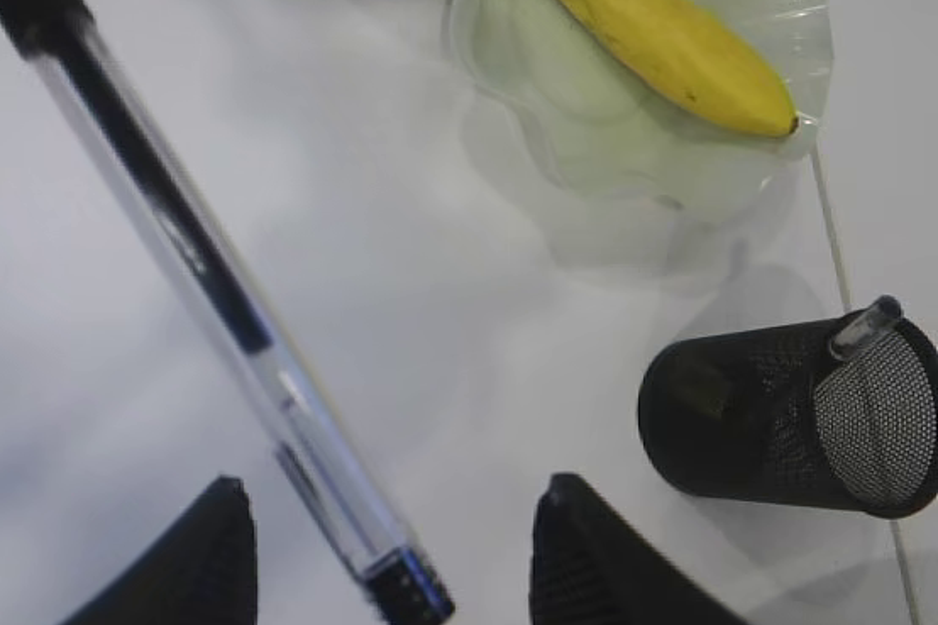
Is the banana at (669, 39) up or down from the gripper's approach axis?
up
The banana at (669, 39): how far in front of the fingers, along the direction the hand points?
32.1cm
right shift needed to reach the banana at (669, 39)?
yes
